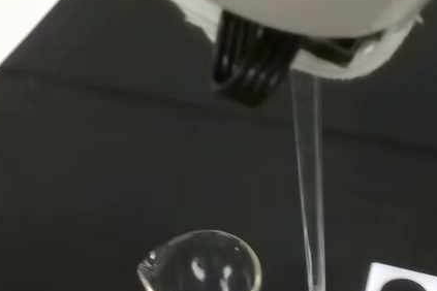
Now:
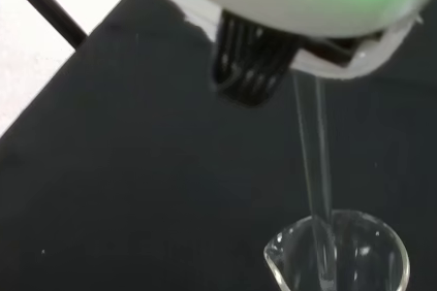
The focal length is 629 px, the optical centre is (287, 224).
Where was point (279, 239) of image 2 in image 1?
[152, 257]
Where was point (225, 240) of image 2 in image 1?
[114, 266]
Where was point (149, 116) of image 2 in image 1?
[42, 155]
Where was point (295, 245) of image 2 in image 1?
[168, 261]
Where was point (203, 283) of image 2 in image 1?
out of view
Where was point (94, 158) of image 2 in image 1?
out of view
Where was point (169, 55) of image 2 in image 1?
[63, 99]
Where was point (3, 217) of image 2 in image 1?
out of view
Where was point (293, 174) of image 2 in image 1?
[178, 205]
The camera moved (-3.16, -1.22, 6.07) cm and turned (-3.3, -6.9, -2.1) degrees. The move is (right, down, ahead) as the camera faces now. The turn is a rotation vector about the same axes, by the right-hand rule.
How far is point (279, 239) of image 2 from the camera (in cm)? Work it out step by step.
In image 1: (152, 257)
Lens distortion: small
Corrected for the turn = (152, 257) rotated by (3.3, 6.9, 2.1) degrees = (229, 217)
Parallax in x = 229 - 279 = -50 px
Pixels from centre = 229 - 287 = -58 px
Depth = (focal length × move right - pixels from centre × move ahead) / parallax = (629 × (-3.16) - (-58) × 6.07) / (-50) = (-1987.64 - (-352.06)) / (-50) = -1635.58 / (-50) = 32.7 cm
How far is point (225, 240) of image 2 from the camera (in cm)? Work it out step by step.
In image 1: (114, 266)
Lens distortion: small
Corrected for the turn = (114, 266) rotated by (3.3, 6.9, 2.1) degrees = (193, 224)
Parallax in x = 193 - 225 = -32 px
Pixels from centre = 193 - 287 = -94 px
Depth = (focal length × move right - pixels from centre × move ahead) / parallax = (629 × (-3.16) - (-94) × 6.07) / (-32) = (-1987.64 - (-570.58)) / (-32) = -1417.06 / (-32) = 44.3 cm
